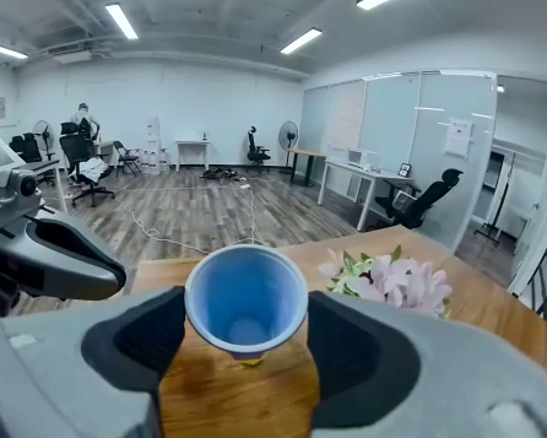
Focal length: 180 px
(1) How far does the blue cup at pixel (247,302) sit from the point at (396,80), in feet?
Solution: 13.0
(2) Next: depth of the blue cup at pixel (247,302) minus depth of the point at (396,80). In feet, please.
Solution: -7.6
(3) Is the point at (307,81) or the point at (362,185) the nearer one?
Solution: point at (362,185)
